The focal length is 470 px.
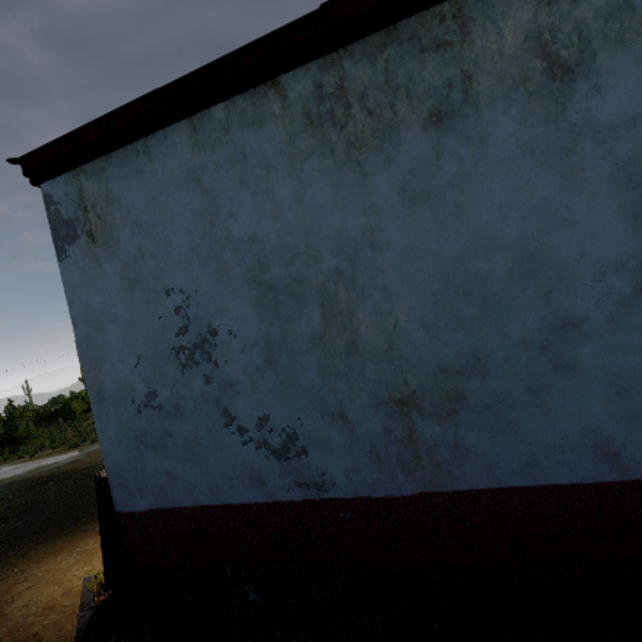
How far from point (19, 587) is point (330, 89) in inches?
240

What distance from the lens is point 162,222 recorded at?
3.95 metres

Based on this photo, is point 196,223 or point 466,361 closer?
point 466,361

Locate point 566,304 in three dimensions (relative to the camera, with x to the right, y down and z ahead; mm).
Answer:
(1522, -94, 2982)

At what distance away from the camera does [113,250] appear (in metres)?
4.14

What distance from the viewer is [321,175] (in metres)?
3.48

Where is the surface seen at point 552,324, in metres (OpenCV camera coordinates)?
(1.45, 0.03, 3.01)

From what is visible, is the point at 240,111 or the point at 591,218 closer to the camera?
the point at 591,218

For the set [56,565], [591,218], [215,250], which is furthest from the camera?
[56,565]

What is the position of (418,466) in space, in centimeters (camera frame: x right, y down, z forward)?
(70, 105, 332)

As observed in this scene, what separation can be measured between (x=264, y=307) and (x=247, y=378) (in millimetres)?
602

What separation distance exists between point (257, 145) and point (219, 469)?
2.63 m

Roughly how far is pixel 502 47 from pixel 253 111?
5.65ft

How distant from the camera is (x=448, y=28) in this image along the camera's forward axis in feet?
10.4

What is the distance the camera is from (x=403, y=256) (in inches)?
130

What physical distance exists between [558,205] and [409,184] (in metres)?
0.93

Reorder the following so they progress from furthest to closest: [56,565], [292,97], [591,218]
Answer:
[56,565] > [292,97] > [591,218]

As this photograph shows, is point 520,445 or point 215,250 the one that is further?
point 215,250

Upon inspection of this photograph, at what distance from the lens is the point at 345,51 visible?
11.1 feet

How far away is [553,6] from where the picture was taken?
117 inches

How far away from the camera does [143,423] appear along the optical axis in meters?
4.13

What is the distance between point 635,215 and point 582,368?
0.93m

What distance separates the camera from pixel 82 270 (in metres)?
4.27
